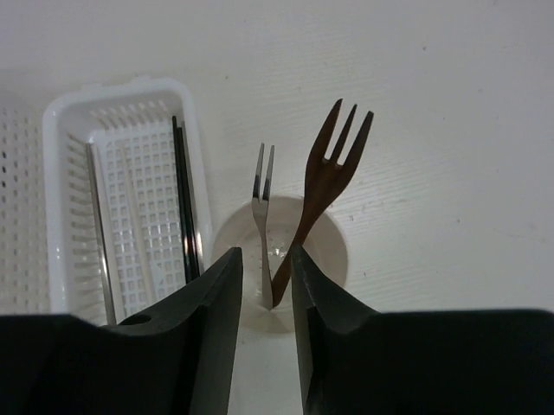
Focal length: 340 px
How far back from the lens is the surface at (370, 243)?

26.4 cm

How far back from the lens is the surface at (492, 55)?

29.6 cm

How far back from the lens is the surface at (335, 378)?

5.4 cm

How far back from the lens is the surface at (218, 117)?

28.1 cm

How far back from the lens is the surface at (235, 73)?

28.8 cm

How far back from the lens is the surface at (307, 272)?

10.9 cm

